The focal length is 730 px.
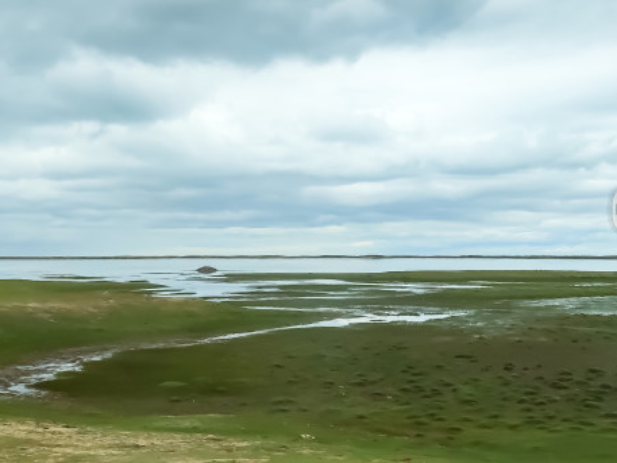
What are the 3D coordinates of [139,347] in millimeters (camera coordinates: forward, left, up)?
(40081, 8959, -6234)

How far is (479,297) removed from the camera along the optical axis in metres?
67.3

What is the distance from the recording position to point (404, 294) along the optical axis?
74086 mm

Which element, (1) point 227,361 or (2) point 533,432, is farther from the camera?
(1) point 227,361

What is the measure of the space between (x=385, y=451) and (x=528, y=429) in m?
5.53

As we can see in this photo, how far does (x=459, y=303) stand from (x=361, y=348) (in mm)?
28813

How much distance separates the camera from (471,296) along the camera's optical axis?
6898 centimetres

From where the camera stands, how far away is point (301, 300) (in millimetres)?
68283

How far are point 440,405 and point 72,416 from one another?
11928mm

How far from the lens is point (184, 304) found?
56.0m

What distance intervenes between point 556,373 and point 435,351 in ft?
22.5

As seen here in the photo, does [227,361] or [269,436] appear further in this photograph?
[227,361]

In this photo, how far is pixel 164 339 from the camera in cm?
4303

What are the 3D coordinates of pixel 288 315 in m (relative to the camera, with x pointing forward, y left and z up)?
(54.01, 1.41, -6.19)

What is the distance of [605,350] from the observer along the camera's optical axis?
33.7 metres

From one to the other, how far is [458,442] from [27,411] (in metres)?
14.2

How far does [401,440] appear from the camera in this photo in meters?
19.7

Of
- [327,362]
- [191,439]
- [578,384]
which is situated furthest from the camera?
[327,362]

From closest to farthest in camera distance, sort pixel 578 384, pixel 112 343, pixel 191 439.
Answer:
pixel 191 439 → pixel 578 384 → pixel 112 343

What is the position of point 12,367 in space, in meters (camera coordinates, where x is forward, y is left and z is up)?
(34.89, 13.49, -6.27)

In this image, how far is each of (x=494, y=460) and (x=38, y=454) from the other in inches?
410

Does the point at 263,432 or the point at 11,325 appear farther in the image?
the point at 11,325

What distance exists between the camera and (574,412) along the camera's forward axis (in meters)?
23.1
